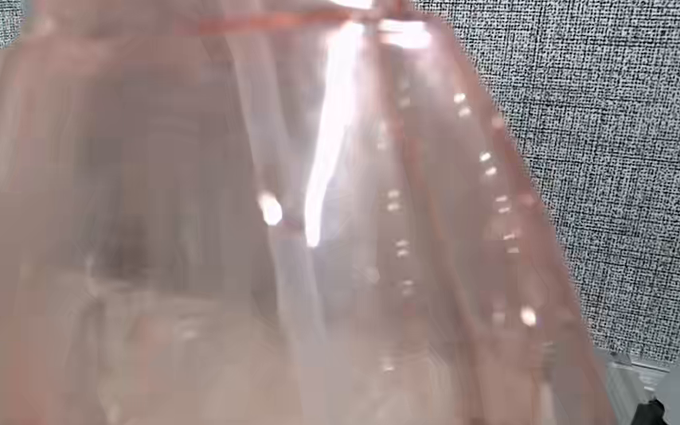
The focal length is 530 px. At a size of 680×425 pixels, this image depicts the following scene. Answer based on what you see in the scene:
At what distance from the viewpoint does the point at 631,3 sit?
595mm

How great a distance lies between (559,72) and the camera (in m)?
0.629

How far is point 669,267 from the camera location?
2.243 ft

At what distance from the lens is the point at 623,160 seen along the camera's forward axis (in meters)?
0.652

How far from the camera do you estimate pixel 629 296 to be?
702mm

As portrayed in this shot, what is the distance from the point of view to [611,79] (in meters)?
0.624

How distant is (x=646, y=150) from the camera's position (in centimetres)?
64.4

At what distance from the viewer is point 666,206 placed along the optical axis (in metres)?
0.661

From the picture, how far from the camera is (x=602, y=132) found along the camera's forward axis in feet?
2.116
